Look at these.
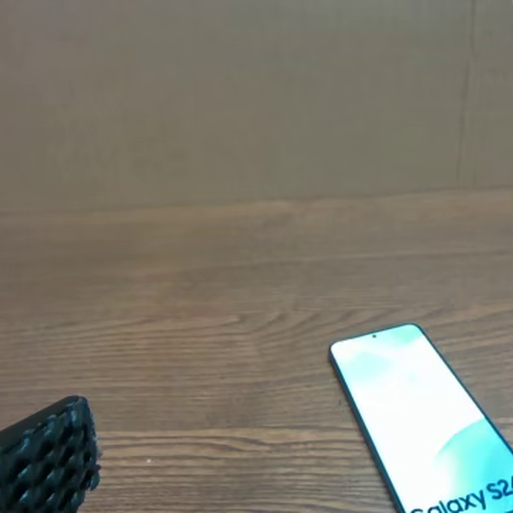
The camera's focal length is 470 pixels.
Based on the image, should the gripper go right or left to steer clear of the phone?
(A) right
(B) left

B

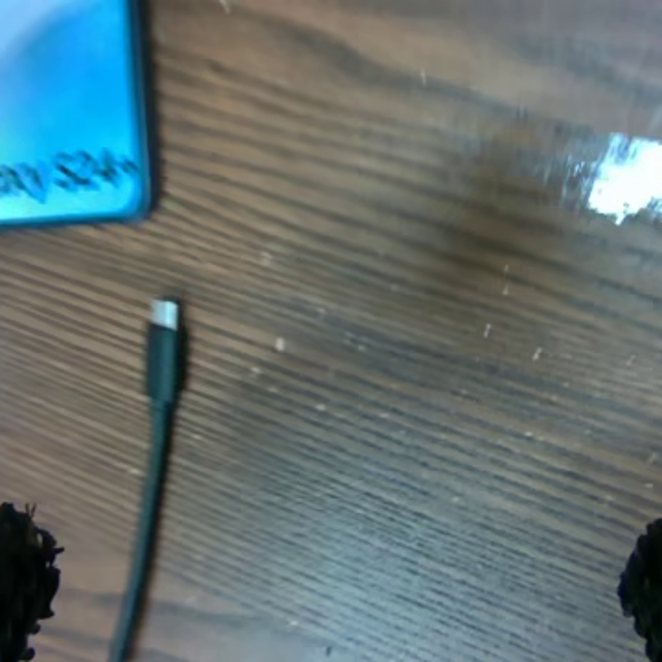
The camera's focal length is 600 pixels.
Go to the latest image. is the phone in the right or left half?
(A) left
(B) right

A

